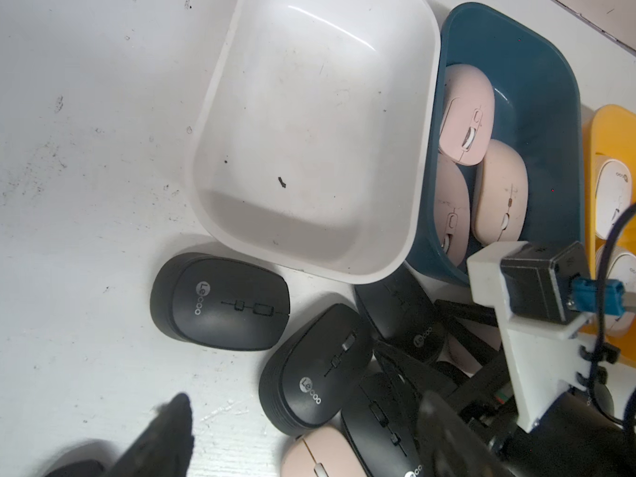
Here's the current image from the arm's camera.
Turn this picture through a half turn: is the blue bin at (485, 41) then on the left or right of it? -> Left.
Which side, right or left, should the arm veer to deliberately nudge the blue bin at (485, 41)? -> Right.
